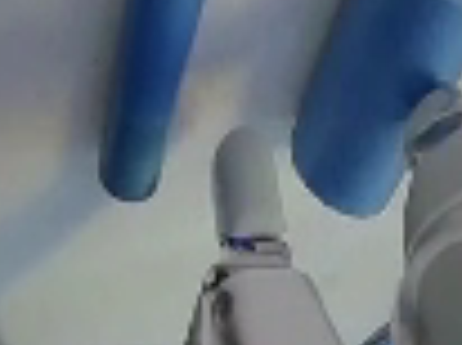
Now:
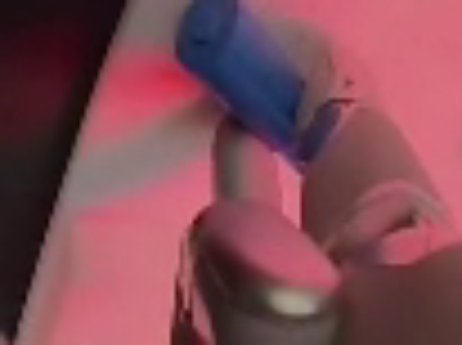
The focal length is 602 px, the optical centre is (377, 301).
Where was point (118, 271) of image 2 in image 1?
[58, 322]
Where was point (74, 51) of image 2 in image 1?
out of view
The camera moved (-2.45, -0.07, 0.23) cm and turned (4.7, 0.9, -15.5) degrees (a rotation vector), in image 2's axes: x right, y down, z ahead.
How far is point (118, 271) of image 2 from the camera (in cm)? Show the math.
Match in image 1: (58, 322)
Lens distortion: too large to triangulate
Depth by eye: about 16.1 cm
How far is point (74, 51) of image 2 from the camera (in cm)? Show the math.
Match in image 1: out of view, so can't triangulate
Depth by eye: about 10.6 cm
